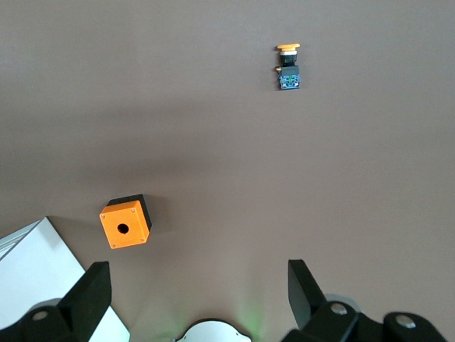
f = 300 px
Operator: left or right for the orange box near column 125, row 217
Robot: left
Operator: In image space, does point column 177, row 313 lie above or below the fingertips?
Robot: below
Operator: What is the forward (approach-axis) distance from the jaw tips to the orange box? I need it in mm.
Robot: around 396 millimetres
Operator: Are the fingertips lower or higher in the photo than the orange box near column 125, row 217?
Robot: lower
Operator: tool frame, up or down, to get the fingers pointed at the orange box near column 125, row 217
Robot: down
